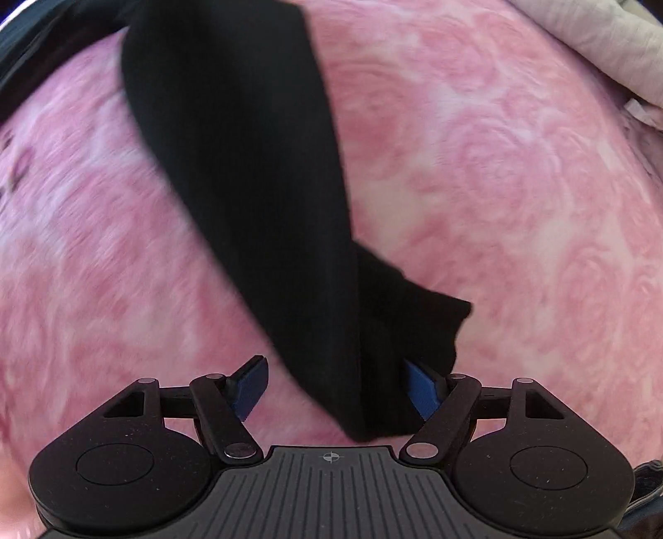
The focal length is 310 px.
* **the pink rose bedspread at pixel (497, 186) distance to camera:** 0.203 m
* **viewer distance to the point at (197, 233):** 0.170 m
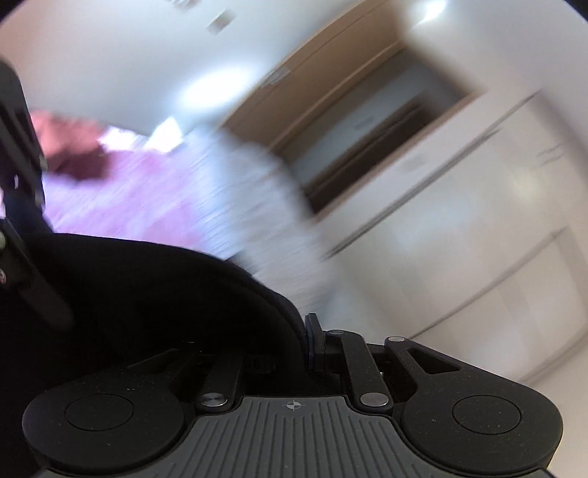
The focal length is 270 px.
* **the pale striped fabric at pixel (257, 202) distance to camera:** 1.080 m
* **viewer distance to the point at (281, 113):** 2.254 m
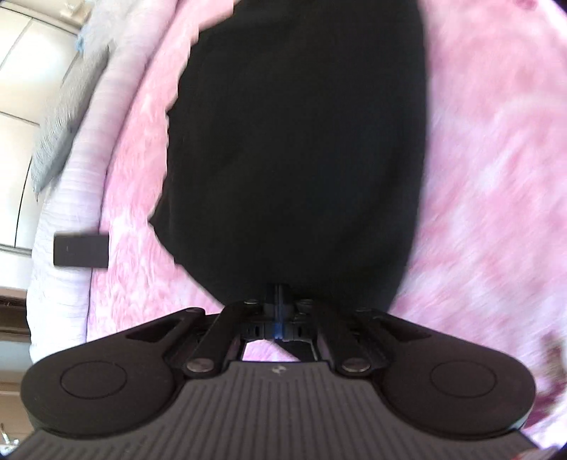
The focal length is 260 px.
* **the pink floral blanket at pixel (489, 170) distance to camera:** 0.108 m
* **viewer distance to the small black box at pixel (80, 249):** 0.423 m
